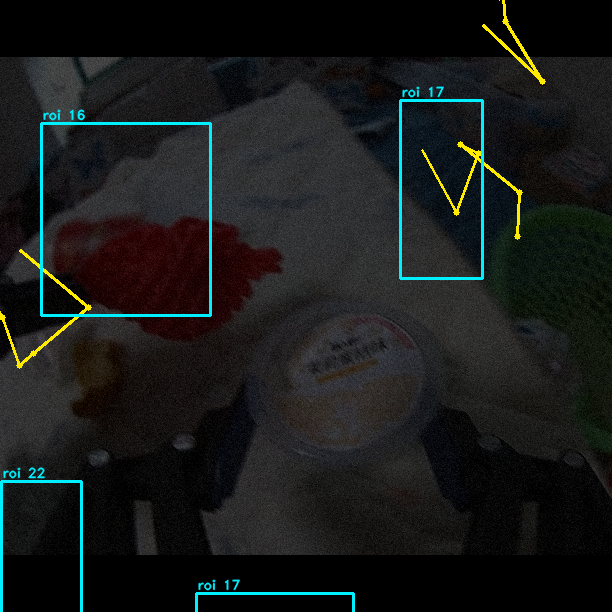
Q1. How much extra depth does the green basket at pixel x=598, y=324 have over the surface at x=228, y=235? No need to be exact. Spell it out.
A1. sixteen centimetres

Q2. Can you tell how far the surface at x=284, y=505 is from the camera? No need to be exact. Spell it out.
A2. thirteen centimetres

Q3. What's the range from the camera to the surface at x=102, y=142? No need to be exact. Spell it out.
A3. one hundred fourteen centimetres

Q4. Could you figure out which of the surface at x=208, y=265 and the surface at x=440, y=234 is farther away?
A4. the surface at x=440, y=234

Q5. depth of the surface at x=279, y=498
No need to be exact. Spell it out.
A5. thirteen centimetres

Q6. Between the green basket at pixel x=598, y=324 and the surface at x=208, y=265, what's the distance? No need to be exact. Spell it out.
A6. forty-seven centimetres

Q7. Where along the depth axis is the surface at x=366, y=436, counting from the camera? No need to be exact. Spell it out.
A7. nine centimetres

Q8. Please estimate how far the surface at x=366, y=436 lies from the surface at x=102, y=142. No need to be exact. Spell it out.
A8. one hundred seventy-three centimetres

